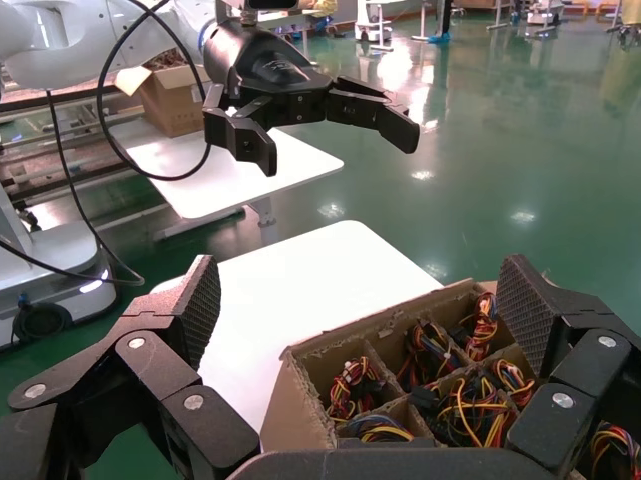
Is distance camera to pixel (413, 243) smaller than 5m? Return a boolean. Answer: True
Where along the depth axis is pixel (237, 142), counting from the camera, in meters? Digits only. Answer: 0.28
What is the distance between pixel (48, 159) and pixel (201, 372), measured point to point, in meters? Digits only. Answer: 2.09
How far away does pixel (201, 372) sit from the point where this was shot, in meters? Digits only. Answer: 0.81
the depth at pixel (583, 228), in meters? Digits only. Answer: 2.27
Could you tell me how far apart pixel (613, 210) and pixel (413, 243) really are, in meters? Digits only. Answer: 1.16
